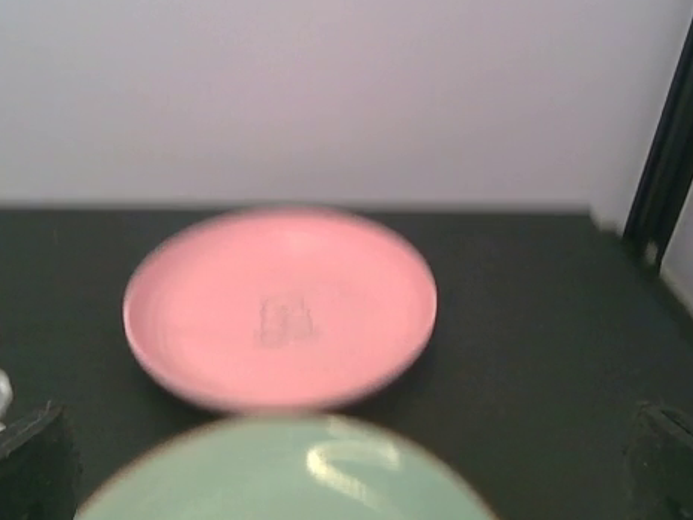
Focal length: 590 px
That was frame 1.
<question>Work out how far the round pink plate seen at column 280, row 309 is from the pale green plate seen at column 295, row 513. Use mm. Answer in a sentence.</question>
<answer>My estimate is 154 mm.</answer>
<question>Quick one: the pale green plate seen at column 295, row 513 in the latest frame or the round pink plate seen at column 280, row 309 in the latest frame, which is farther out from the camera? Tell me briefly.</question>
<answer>The round pink plate, by depth.</answer>
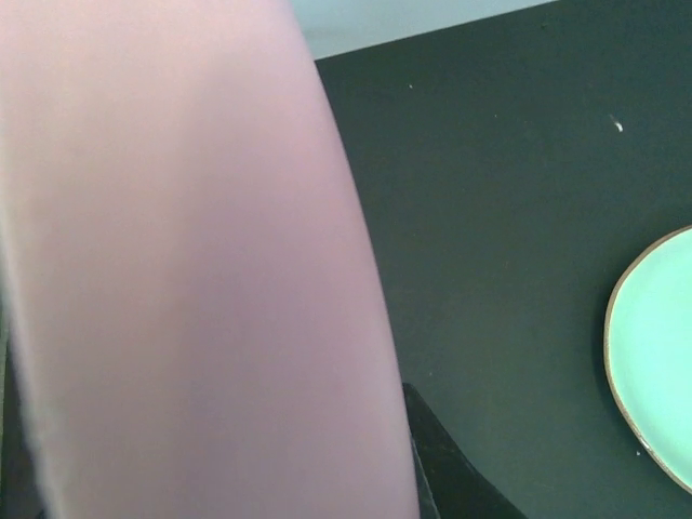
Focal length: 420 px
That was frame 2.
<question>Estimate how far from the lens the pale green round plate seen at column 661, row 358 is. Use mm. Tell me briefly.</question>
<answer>287 mm, roughly.</answer>
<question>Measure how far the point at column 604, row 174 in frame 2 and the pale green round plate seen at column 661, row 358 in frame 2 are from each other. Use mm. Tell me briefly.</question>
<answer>approx 145 mm</answer>
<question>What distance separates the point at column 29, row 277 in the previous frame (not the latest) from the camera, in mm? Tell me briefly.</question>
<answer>Depth: 426 mm.</answer>
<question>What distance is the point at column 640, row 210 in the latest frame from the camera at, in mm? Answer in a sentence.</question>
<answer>That's 324 mm.</answer>
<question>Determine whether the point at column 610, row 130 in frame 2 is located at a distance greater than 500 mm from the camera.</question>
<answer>no</answer>
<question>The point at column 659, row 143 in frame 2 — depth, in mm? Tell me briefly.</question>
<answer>Roughly 336 mm from the viewpoint.</answer>
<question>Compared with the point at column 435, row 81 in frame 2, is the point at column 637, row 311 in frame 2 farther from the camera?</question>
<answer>no</answer>
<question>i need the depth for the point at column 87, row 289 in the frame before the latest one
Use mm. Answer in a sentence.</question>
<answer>That's 417 mm.</answer>
